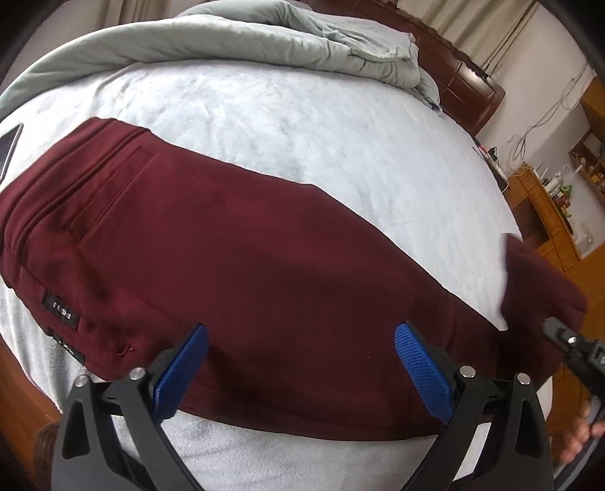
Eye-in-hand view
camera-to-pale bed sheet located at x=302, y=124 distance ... 33.0 cm
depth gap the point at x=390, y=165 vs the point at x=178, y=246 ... 22.3 cm
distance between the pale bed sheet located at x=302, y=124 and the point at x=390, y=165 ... 17.4 cm
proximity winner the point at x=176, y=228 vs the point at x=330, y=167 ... The point at x=176, y=228
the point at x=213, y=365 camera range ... 12.7 cm
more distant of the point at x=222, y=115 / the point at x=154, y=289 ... The point at x=222, y=115
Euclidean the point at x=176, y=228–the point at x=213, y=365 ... 10.3 cm
